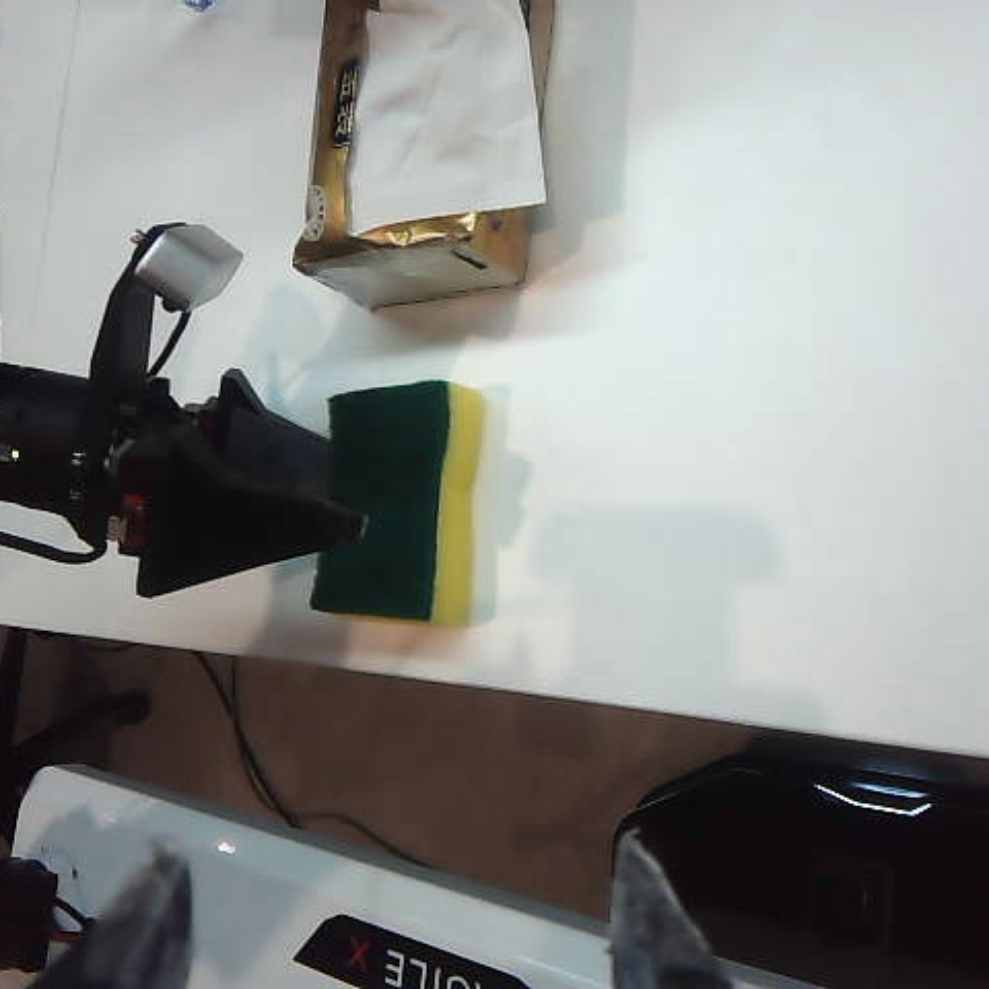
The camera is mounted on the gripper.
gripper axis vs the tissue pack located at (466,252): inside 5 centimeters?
Yes
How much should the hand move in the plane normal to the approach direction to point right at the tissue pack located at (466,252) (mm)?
Left by 9 millimeters; down by 35 millimeters
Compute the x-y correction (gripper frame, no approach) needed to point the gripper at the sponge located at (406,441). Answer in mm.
Left by 35 millimeters; down by 112 millimeters
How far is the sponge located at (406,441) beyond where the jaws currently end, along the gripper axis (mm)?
294 millimeters
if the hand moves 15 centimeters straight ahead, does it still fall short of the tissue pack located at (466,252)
Yes
